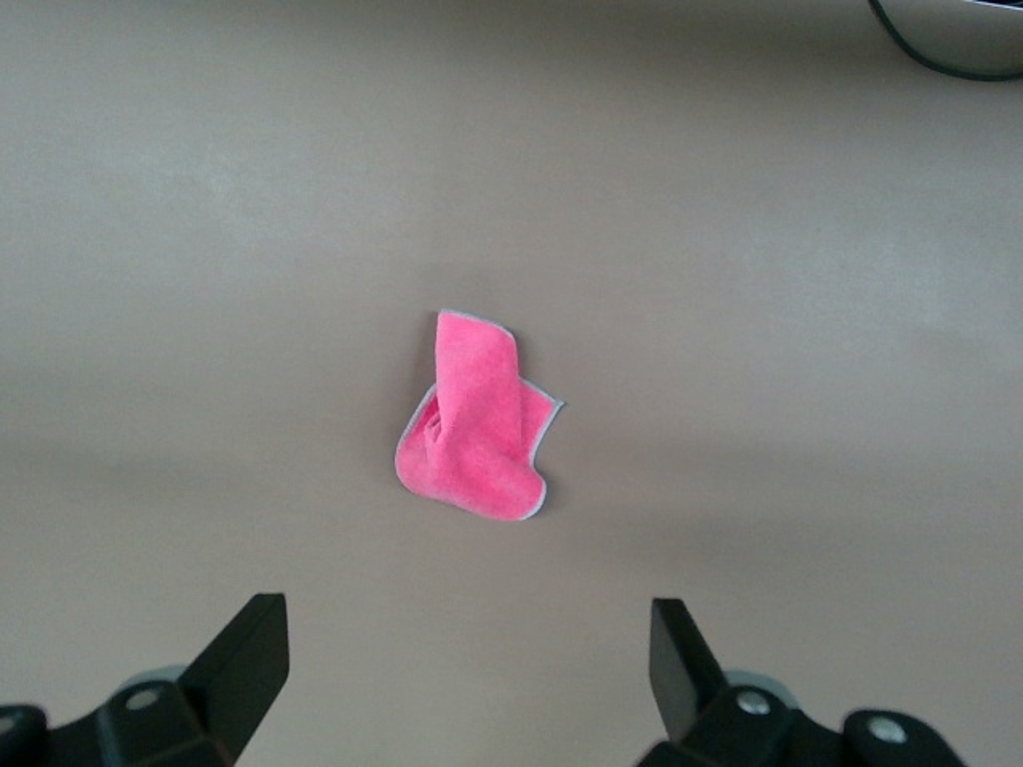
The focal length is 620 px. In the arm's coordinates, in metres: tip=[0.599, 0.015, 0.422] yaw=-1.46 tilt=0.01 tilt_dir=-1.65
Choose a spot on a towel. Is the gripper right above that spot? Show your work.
Towel: pixel (477, 427)
Going straight down, the gripper lands at: (493, 401)
Error right in the image ~ -0.014 m
Error up in the image ~ -0.022 m
Image right, in the arm's axes = (cos(yaw), sin(yaw)) = (cos(-1.46), sin(-1.46)) = (0.111, -0.994)
Image up, in the arm's axes = (-sin(yaw), cos(yaw)) = (0.994, 0.111)
Move = error right * image right + error up * image up = -0.014 * (0.111, -0.994) + (-0.022) * (0.994, 0.111) = (-0.023, 0.011) m
Target = tip + move = (0.599, 0.015) + (-0.023, 0.011) = (0.576, 0.026) m
Distance to move = sqrt((-0.023)**2 + 0.011**2) = 0.025 m
Lined up (within 0.02 m)? 0.025 >= 0.02, so no
